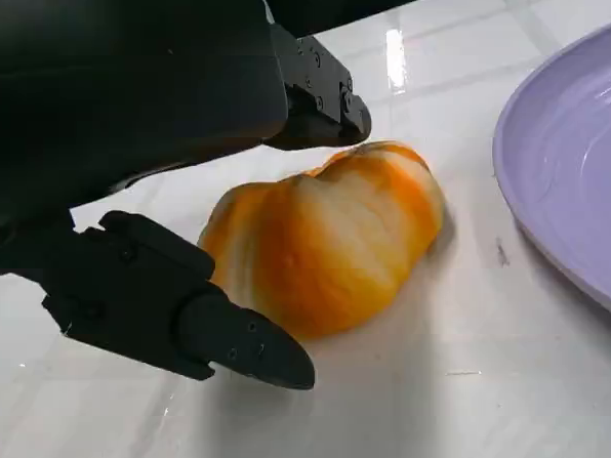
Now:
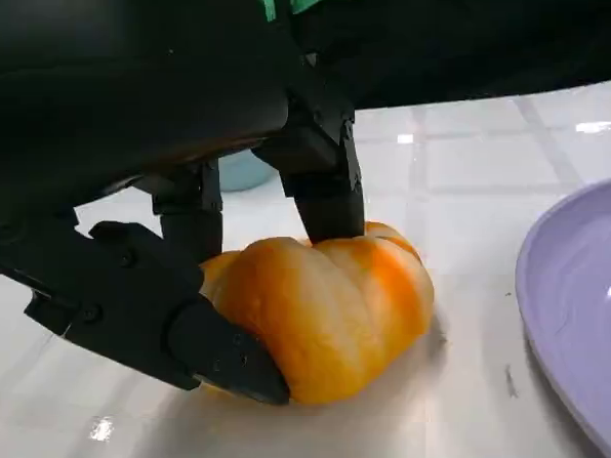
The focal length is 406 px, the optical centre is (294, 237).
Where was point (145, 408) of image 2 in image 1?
hidden
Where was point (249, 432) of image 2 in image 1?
hidden
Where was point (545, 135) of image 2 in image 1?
[525, 9]
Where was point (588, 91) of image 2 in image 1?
out of view
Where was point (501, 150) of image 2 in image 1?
[480, 35]
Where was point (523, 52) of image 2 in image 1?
out of view
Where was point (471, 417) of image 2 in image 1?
[468, 289]
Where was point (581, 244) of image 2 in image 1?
[560, 111]
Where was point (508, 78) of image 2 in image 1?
out of view
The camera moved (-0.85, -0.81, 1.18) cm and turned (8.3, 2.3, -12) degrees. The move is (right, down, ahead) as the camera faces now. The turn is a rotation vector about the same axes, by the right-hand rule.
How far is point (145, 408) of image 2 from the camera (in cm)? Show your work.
In image 1: hidden, so can't triangulate
Depth ≈ 16.3 cm
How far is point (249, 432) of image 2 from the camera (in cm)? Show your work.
In image 1: hidden, so can't triangulate
Depth ≈ 14.6 cm
